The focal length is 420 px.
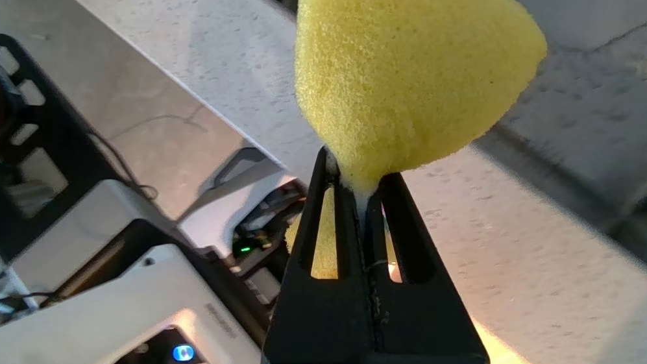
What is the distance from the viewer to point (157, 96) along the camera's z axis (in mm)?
1464

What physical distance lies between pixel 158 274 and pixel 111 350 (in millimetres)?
114

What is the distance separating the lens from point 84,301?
26.5 cm

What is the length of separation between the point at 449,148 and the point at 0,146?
50.2 cm

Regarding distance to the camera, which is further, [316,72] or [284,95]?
[284,95]

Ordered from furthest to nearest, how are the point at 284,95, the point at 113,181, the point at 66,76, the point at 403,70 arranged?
1. the point at 66,76
2. the point at 113,181
3. the point at 284,95
4. the point at 403,70

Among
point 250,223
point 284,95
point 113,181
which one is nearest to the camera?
point 284,95

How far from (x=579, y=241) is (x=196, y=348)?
359 mm

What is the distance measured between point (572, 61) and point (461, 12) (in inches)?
16.79

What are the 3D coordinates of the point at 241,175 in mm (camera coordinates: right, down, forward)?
(-219, -17, 1105)

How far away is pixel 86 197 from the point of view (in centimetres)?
42.0

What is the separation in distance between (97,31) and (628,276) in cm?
170.9

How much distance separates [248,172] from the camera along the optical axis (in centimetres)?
109.2

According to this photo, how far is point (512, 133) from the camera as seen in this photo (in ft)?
1.554

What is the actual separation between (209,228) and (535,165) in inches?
34.40

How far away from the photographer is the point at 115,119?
153.0cm

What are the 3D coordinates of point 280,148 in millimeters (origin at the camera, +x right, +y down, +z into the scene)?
(-35, -27, 336)

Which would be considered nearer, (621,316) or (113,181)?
(621,316)

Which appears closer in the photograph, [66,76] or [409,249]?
[409,249]

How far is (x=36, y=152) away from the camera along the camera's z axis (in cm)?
44.0

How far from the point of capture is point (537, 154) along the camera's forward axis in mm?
467

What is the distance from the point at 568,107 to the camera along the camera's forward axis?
44.7 cm

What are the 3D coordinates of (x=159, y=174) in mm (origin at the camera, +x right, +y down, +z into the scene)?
(-593, -27, 1506)
